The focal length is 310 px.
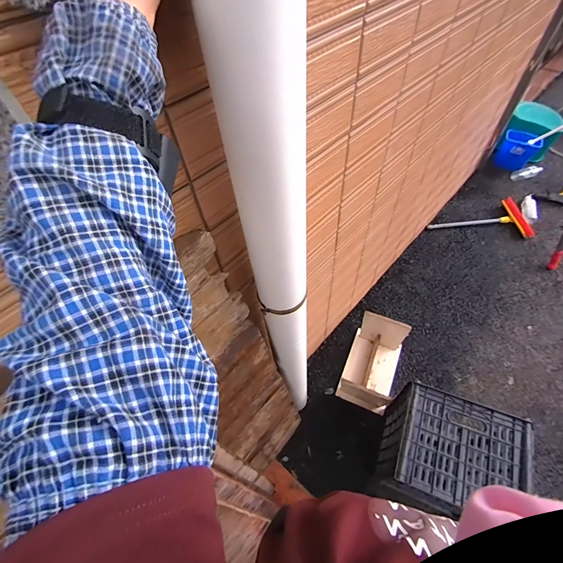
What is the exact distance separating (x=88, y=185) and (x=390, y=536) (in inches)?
12.99

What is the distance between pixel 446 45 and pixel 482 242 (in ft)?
4.221

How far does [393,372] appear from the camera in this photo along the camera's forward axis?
4.578 ft

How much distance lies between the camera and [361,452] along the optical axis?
48.78 inches

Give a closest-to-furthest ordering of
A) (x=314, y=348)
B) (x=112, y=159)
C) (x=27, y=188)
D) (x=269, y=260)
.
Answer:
(x=27, y=188)
(x=112, y=159)
(x=269, y=260)
(x=314, y=348)

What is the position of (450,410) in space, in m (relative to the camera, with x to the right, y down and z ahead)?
(0.497, 0.379, 0.899)

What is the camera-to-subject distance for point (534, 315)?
1.497 meters

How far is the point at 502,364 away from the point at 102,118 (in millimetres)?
1698

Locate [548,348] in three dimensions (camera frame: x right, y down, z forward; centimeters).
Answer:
(123.1, 30.8, 141.1)

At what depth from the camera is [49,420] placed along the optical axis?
13.6 cm

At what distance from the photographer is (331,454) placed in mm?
1248

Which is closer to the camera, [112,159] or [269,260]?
[112,159]

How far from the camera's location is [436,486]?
2.658ft

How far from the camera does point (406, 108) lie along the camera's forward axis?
81.4 cm

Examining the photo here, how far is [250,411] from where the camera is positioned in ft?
2.835

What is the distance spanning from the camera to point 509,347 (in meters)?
1.424

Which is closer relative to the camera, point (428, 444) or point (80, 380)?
point (80, 380)

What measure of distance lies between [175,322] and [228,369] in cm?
52.3

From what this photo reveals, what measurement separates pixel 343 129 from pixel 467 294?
133.6 centimetres

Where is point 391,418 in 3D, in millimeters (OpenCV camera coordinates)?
(410, 512, 1140)

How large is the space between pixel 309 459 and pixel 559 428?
1.009m

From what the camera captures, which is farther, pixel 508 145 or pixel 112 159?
pixel 508 145

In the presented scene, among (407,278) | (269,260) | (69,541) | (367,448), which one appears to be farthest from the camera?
(407,278)
